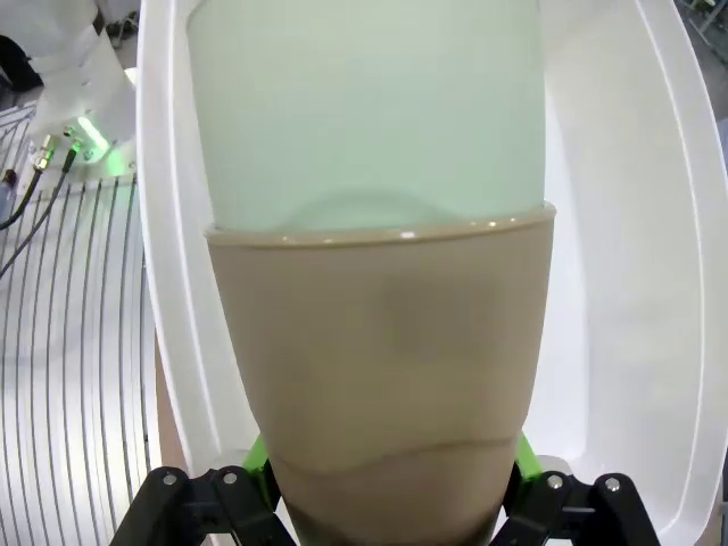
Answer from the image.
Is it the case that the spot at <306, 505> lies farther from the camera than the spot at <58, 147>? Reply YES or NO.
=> NO.
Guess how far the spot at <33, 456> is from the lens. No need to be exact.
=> About 15in.
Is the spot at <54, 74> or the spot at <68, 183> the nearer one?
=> The spot at <54, 74>.
